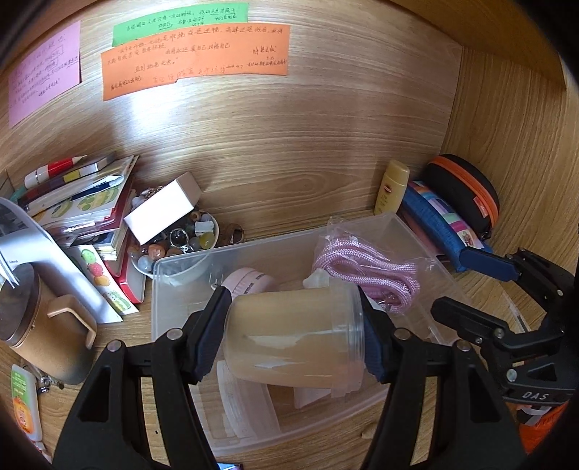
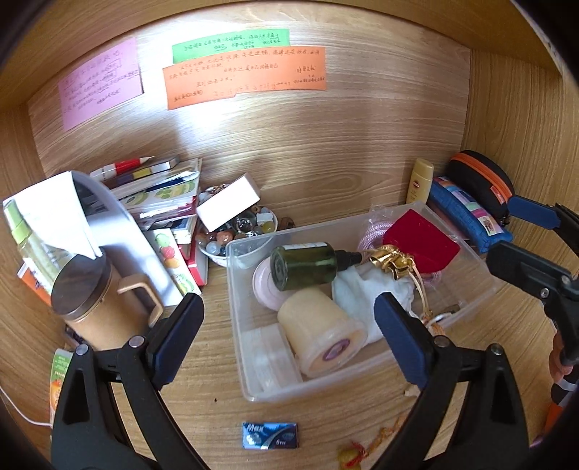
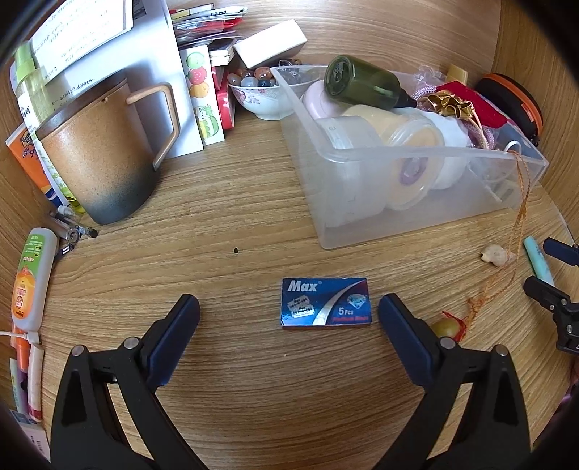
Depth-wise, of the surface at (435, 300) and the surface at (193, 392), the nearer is the surface at (193, 392).
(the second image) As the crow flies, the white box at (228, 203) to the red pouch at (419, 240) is 0.212 metres.
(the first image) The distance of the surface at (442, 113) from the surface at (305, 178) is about 0.288 metres.
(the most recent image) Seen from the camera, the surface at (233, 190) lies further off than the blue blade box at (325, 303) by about 0.061 metres.
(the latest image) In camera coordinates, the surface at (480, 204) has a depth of 0.135 metres.
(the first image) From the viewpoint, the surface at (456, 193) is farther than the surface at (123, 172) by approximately 0.108 metres.
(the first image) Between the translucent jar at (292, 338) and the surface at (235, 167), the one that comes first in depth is the translucent jar at (292, 338).
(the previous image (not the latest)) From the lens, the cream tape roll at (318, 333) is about 0.153 metres away.
